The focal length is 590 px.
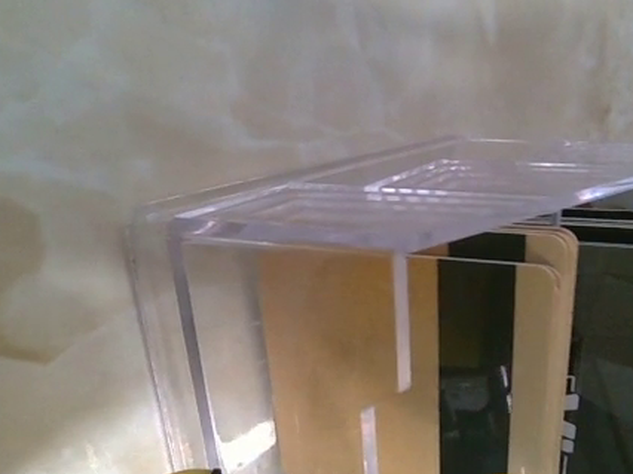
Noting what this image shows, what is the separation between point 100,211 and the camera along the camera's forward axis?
0.322 ft

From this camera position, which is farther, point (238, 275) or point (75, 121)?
point (238, 275)

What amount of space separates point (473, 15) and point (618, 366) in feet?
0.315

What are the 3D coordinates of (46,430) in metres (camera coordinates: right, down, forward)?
(-0.045, 0.032, 0.097)

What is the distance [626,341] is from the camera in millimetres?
109

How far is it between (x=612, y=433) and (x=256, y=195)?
0.088 m

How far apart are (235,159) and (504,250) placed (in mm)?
53

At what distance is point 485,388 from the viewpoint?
9.9cm

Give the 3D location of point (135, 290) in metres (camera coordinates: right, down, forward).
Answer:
(-0.032, 0.010, 0.104)

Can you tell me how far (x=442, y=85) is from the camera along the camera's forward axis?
0.496 feet

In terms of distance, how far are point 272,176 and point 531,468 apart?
7.5 centimetres

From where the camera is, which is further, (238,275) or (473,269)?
(238,275)

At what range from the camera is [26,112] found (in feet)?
0.292

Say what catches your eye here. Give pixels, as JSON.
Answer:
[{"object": "clear tray", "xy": [448, 186]}]

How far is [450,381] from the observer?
0.333 ft

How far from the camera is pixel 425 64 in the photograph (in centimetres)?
14.6

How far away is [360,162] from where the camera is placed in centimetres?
13.6
